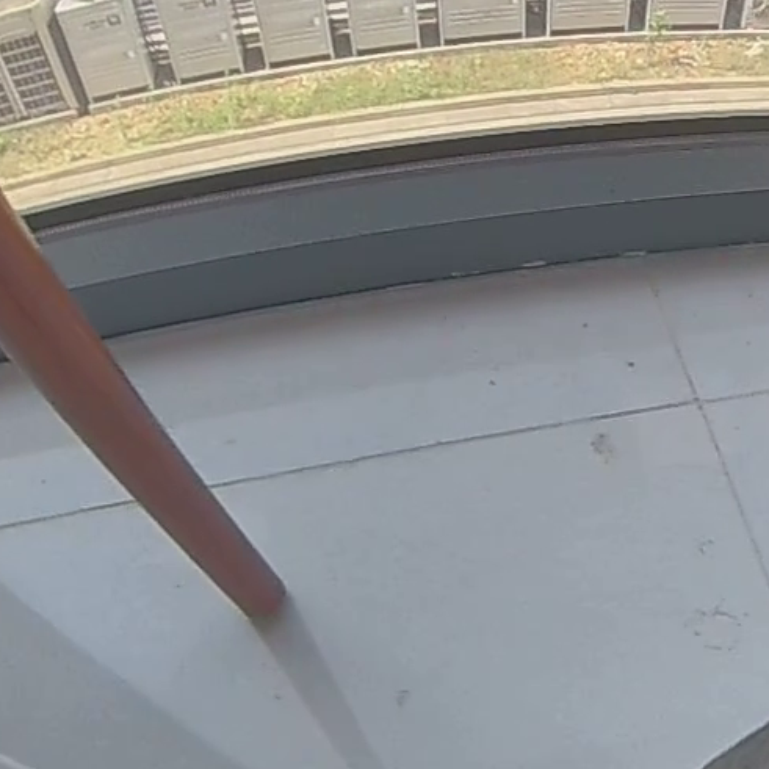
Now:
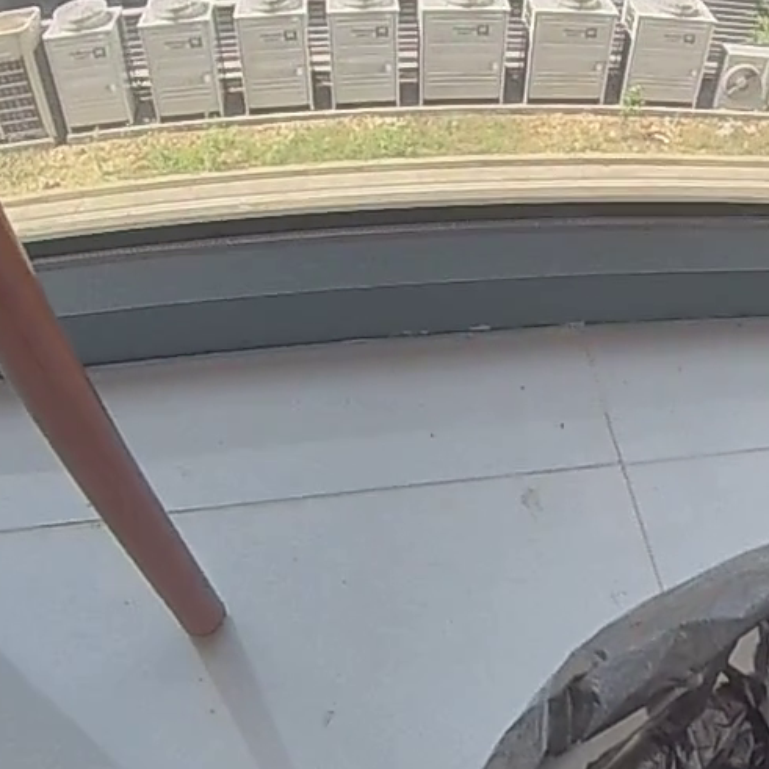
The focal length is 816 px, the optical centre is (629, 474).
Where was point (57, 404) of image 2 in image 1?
[92, 380]
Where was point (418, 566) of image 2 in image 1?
[483, 525]
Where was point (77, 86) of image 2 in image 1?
[94, 56]
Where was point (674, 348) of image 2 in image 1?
[729, 283]
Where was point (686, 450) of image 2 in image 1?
[751, 387]
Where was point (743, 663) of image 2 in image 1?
moved
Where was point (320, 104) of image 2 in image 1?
[340, 52]
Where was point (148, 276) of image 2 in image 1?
[179, 250]
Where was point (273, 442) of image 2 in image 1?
[322, 409]
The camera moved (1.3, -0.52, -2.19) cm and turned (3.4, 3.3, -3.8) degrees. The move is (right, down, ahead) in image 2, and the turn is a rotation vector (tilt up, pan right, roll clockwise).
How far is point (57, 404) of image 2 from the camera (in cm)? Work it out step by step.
In image 1: (92, 380)
Lens distortion: too large to triangulate
Estimated depth ≈ 27.0 cm
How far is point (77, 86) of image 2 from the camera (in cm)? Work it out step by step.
In image 1: (94, 56)
Lens distortion: too large to triangulate
Estimated depth ≈ 46.7 cm
